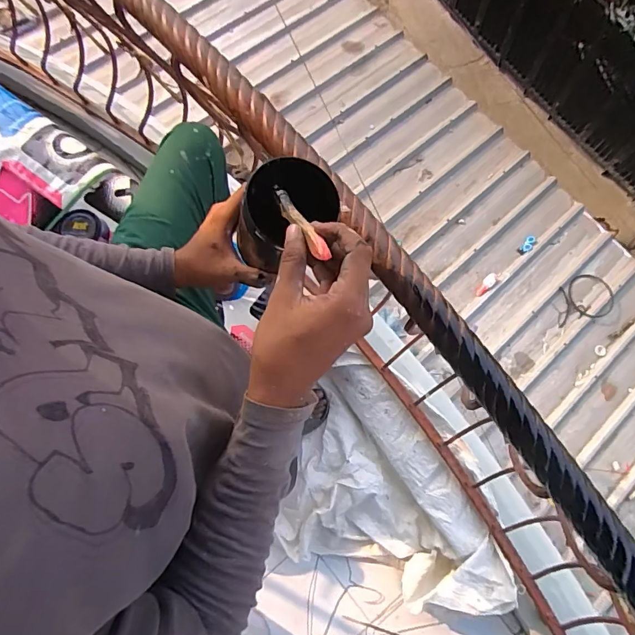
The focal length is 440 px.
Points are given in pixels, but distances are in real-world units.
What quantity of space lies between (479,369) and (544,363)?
2180mm

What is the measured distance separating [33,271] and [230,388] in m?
0.19

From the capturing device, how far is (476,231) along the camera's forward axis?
264.3 centimetres

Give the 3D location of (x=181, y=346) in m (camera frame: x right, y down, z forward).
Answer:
(-0.113, 0.025, 0.382)

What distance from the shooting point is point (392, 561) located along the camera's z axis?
4.137ft

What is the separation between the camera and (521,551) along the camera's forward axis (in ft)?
3.58

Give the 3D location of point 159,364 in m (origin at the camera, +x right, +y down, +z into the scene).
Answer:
(-0.116, 0.036, 0.338)

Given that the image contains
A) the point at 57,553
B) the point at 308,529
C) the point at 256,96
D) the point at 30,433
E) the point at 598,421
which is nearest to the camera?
the point at 57,553

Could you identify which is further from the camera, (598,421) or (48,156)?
(598,421)

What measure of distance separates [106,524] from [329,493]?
3.777 feet

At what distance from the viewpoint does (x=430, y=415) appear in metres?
1.24

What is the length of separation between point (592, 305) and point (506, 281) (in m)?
0.53

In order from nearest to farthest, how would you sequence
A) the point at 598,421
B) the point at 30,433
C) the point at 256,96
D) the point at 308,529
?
1. the point at 30,433
2. the point at 256,96
3. the point at 308,529
4. the point at 598,421

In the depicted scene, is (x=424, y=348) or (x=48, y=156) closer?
(x=48, y=156)

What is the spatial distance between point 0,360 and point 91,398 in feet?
0.15

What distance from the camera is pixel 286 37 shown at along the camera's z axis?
2486 mm

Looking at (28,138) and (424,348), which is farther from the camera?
(424,348)

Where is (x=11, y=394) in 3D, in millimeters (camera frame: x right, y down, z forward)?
(-147, 38, 224)

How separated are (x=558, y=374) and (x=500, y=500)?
4.728ft

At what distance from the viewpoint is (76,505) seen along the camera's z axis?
21.0 centimetres

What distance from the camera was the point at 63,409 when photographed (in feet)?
0.78

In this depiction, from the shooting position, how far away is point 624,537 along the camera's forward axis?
447 millimetres

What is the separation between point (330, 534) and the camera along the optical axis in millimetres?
1273
